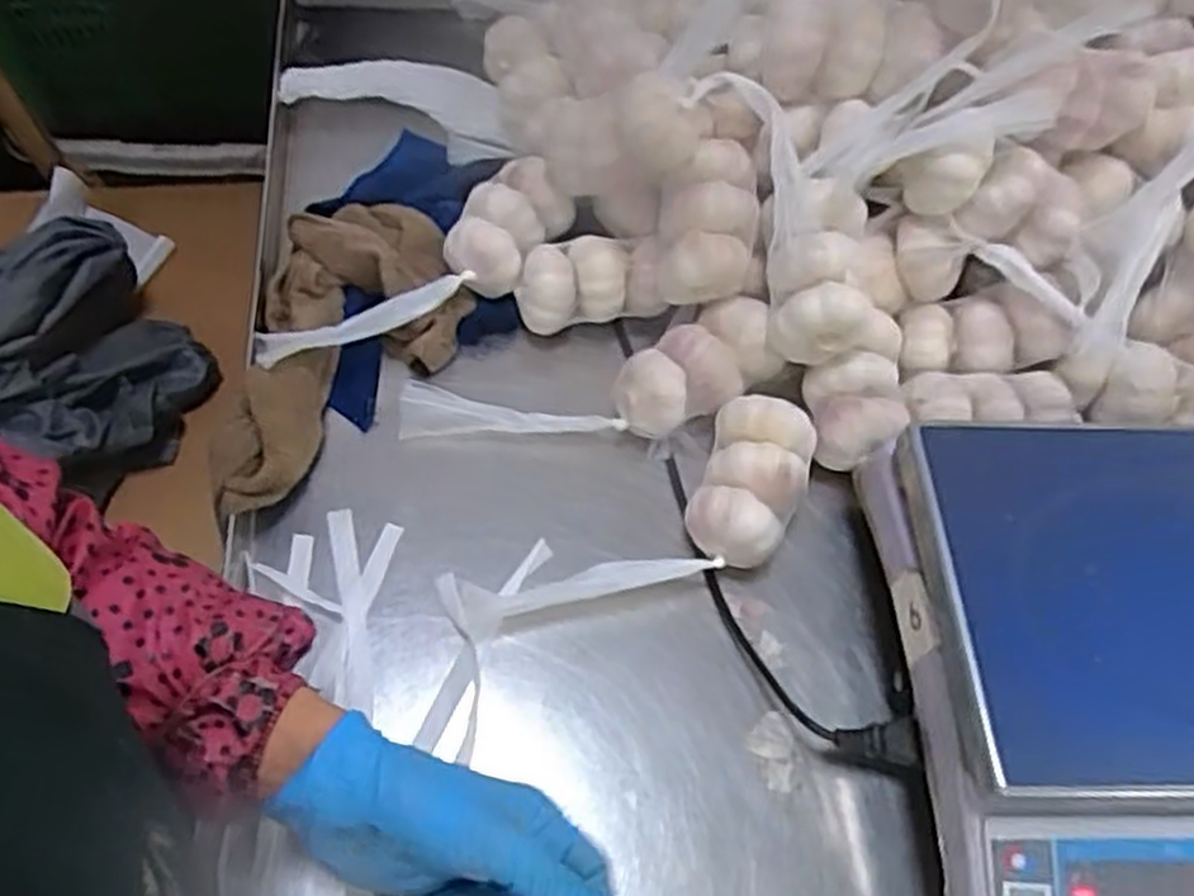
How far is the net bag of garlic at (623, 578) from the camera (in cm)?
58.1
